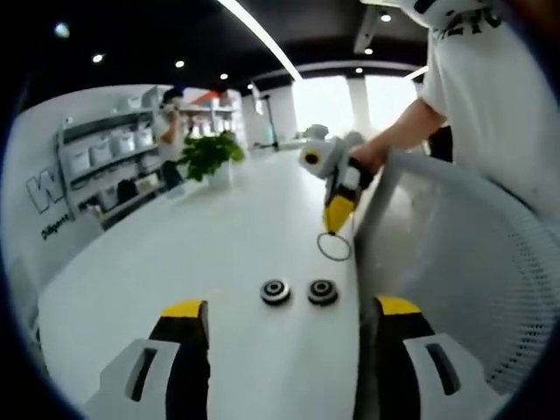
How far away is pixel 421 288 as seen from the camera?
0.579ft

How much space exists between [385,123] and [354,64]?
177.7 centimetres

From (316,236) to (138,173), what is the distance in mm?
3040

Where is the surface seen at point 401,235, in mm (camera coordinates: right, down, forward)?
(177, 32, 246)

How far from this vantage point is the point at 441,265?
0.16 meters

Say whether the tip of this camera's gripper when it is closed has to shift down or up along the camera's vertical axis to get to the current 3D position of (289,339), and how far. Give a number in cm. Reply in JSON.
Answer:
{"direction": "down", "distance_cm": 9.3}

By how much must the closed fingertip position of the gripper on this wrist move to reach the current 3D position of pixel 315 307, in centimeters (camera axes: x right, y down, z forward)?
(3.7, 6.8, 11.5)

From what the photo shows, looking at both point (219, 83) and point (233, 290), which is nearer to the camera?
point (233, 290)

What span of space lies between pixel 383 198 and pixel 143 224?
875mm

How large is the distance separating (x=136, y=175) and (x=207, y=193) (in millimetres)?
2356

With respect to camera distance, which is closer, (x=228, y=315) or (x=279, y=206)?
(x=228, y=315)

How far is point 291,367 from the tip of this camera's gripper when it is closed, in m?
0.12

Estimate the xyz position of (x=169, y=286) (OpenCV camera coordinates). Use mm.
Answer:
(-230, 141, 296)

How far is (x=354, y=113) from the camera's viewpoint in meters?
4.12

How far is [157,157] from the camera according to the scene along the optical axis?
2.34 metres

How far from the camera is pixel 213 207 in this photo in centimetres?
65.9

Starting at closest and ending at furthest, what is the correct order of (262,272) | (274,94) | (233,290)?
(233,290) → (262,272) → (274,94)

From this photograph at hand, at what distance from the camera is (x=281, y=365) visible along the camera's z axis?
0.522ft

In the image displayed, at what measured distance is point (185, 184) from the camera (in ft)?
4.28

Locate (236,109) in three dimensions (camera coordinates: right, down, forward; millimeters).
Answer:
(-1225, -2611, 3975)

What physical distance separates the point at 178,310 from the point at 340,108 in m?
5.20

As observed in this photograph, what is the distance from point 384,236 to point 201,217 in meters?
0.56

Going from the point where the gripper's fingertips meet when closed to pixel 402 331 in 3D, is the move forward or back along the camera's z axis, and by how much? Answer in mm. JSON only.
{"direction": "back", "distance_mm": 54}

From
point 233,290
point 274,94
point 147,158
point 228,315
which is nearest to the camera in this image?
point 228,315

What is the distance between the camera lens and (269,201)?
625 mm

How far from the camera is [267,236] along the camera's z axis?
420 mm

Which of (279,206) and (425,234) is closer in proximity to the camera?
(425,234)
